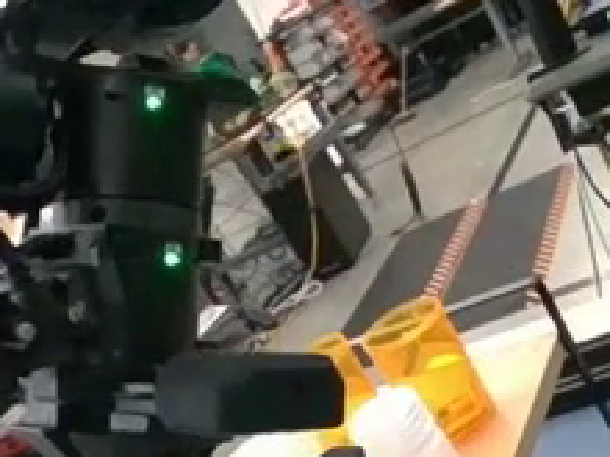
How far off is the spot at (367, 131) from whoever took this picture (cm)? 479.2 cm
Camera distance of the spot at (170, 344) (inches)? 13.6 in
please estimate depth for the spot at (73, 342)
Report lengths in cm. 32.8 cm
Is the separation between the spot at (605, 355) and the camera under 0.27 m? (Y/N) N
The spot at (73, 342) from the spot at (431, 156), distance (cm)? 452.5 cm
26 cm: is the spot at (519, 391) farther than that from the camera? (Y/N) Y
